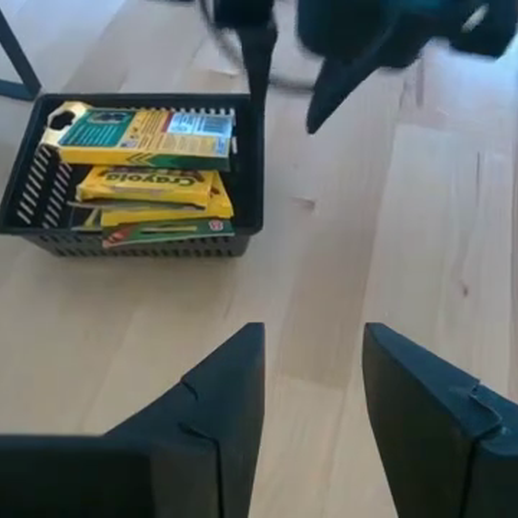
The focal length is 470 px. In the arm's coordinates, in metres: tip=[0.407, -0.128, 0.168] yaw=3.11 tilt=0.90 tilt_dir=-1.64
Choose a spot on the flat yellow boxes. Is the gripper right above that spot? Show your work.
Flat yellow boxes: at (154, 182)
Spot straight below the gripper: (277, 462)
Error right in the picture ~ -0.070 m
Error up in the picture ~ 0.135 m
Picture right, in the arm's axes = (cos(yaw), sin(yaw)) = (cos(3.11), sin(3.11)) = (-1.000, 0.032)
Picture up, in the arm's axes = (-sin(yaw), cos(yaw)) = (-0.032, -1.000)
Move = error right * picture right + error up * picture up = -0.070 * (-1.000, 0.032) + 0.135 * (-0.032, -1.000) = (0.066, -0.137) m
Target = tip + move = (0.407, -0.128) + (0.066, -0.137) = (0.473, -0.265) m
Length of the move = sqrt(0.066**2 + (-0.137)**2) = 0.152 m
Lined up (within 0.02 m)? 0.152 >= 0.02, so no
